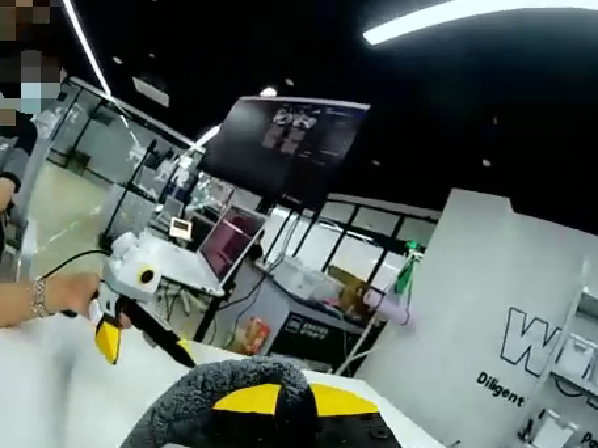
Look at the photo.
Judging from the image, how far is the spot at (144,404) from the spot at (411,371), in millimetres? My estimate is 2489 millimetres.
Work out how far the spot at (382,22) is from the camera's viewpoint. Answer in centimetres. Maybe 137.9 centimetres.
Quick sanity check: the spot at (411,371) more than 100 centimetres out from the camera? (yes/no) Yes
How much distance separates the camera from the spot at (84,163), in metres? Estimated at 4.973 metres.
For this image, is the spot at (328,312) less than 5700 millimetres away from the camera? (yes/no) Yes
